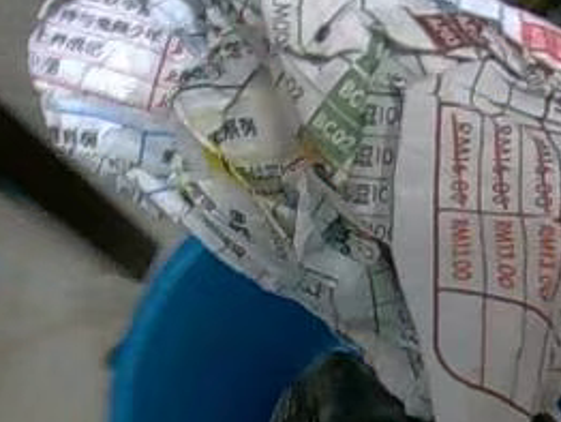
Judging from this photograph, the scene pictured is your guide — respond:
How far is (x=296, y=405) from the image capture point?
0.253 ft

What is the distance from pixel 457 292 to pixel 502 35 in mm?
37

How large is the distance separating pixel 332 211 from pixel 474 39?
0.03 m

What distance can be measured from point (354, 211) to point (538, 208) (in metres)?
0.02

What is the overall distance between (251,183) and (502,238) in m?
0.03

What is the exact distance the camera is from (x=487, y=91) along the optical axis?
0.291 feet

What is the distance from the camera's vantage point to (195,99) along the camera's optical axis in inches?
3.76

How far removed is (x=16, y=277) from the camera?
0.77 m

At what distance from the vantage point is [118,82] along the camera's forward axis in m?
0.10

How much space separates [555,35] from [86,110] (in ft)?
0.19

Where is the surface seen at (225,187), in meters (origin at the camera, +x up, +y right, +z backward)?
(0.002, -0.006, -0.093)

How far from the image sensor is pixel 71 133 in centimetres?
9.9

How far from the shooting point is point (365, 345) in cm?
7.8

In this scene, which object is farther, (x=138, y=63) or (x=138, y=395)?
(x=138, y=395)

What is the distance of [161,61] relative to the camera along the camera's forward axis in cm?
9.7

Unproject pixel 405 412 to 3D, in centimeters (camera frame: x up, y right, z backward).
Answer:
(-1.6, 1.0, -6.9)

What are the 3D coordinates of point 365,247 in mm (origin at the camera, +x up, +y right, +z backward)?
(-4, 8, -83)

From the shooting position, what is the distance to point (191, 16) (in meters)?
0.10
